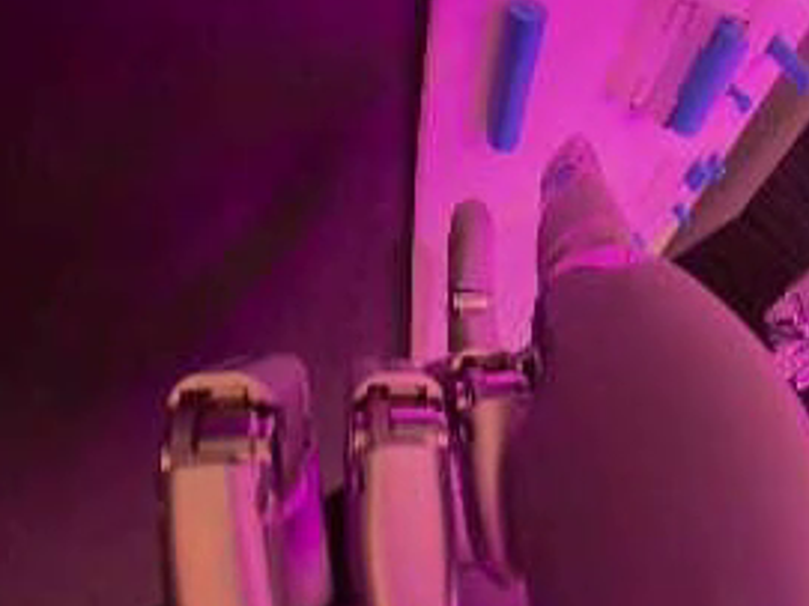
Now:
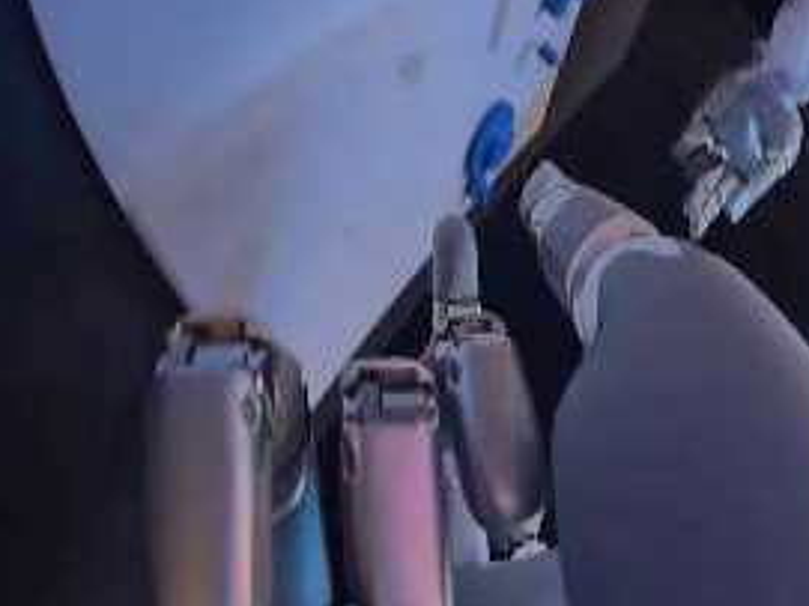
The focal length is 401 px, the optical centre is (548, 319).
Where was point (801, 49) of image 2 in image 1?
out of view
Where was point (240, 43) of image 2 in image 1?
[510, 175]
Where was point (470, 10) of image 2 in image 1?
[635, 180]
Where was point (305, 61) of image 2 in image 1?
[536, 193]
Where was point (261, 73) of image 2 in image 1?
[513, 194]
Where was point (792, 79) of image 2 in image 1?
out of view
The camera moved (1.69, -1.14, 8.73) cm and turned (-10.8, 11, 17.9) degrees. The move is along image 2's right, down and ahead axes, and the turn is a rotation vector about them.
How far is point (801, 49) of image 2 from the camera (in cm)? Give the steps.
Match in image 1: out of view, so can't triangulate
Depth ≈ 29.3 cm
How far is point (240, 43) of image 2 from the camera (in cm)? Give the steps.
Match in image 1: (510, 175)
Lens distortion: too large to triangulate
Depth ≈ 9.1 cm
